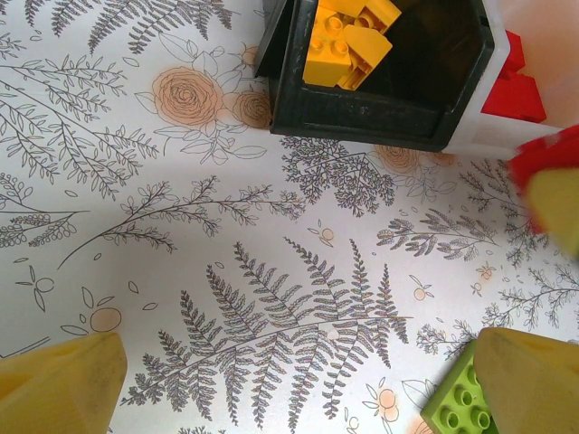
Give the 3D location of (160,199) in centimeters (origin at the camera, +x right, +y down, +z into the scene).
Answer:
(-6.9, -1.0, 18.5)

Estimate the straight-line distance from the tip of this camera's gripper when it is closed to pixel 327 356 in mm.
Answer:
110

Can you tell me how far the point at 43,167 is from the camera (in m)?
0.169

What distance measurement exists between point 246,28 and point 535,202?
0.664ft

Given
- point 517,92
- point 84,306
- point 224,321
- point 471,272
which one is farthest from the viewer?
point 517,92

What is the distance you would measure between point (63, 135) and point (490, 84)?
0.241 m

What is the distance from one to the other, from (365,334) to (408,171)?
12.0 cm

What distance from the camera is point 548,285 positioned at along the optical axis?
0.274 metres

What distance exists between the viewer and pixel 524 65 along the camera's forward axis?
29.0 cm

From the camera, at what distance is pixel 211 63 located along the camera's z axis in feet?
0.719

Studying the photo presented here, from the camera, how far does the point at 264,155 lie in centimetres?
21.5

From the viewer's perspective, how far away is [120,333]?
162 mm

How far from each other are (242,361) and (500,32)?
23.4 centimetres

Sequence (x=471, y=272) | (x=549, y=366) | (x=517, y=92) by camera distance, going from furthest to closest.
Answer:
(x=517, y=92), (x=471, y=272), (x=549, y=366)

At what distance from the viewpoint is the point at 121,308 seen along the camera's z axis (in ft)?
0.540

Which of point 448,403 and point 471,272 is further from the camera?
point 471,272

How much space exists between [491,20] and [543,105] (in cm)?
11.7

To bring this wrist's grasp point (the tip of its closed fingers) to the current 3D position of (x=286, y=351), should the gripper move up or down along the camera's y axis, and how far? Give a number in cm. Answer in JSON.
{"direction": "down", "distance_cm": 3.7}

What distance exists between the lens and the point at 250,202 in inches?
7.99

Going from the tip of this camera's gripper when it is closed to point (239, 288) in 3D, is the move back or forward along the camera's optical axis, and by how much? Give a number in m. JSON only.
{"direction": "forward", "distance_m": 0.093}

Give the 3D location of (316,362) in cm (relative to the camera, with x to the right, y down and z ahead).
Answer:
(1.3, 7.9, 19.1)

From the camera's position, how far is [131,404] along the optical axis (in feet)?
0.510

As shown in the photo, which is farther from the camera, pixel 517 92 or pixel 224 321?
pixel 517 92

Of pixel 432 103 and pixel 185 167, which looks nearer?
pixel 185 167

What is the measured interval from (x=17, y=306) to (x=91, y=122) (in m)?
0.095

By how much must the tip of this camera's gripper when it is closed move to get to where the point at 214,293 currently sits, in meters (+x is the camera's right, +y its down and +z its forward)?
(-0.042, 0.005, 0.088)

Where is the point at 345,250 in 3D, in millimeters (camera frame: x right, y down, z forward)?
(32, 20, 217)
